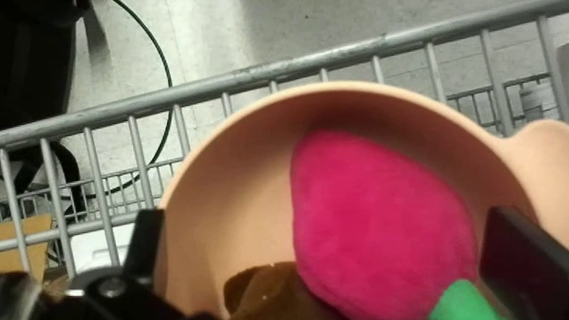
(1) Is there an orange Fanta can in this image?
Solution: No
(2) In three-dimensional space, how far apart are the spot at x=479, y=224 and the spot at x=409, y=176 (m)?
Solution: Somewhere around 0.025 metres.
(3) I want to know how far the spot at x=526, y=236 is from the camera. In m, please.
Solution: 0.146 metres from the camera.
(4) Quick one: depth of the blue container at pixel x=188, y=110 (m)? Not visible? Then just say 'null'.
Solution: null
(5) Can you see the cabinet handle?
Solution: No
